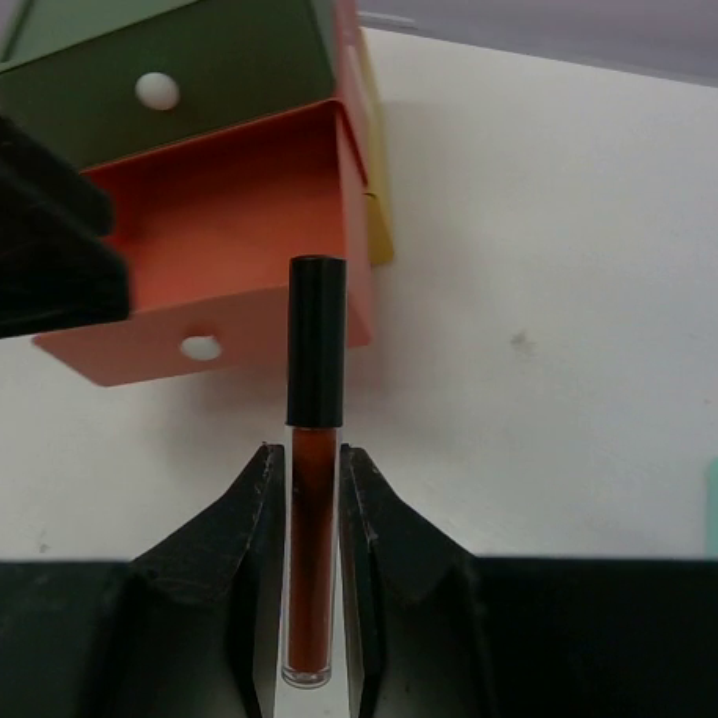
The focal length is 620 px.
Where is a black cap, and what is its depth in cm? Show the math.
Pixel: (315, 376)
Edge pixels: (315, 426), (319, 256)
Size in pixels = √((319 − 315)² + (426 − 256)²) = 170 px
True size ≈ 3.8 cm
Depth = focal length × true size ÷ size in pixels = 620 × 3.8 ÷ 170 = 13.9 cm
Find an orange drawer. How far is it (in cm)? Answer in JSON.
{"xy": [217, 211], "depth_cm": 43.0}
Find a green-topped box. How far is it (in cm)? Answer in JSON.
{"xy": [239, 62], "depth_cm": 32.4}
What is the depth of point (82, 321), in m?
0.12
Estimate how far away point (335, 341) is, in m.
0.14
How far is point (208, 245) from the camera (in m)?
0.42
